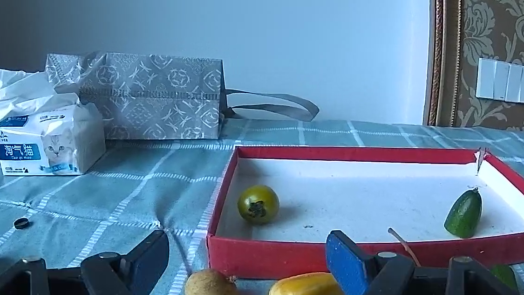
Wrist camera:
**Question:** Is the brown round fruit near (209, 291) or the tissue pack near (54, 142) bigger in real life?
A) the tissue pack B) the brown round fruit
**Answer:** A

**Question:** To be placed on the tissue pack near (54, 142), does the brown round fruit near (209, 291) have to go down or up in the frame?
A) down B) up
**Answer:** B

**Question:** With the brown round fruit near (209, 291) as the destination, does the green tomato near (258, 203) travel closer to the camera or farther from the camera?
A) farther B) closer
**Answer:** B

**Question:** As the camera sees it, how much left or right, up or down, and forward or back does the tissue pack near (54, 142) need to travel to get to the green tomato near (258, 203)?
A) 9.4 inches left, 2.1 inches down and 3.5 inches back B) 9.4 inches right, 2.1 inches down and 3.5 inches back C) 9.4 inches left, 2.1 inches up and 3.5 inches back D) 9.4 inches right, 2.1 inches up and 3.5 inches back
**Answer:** B

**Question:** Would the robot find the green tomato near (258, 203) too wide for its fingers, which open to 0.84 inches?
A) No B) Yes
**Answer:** B

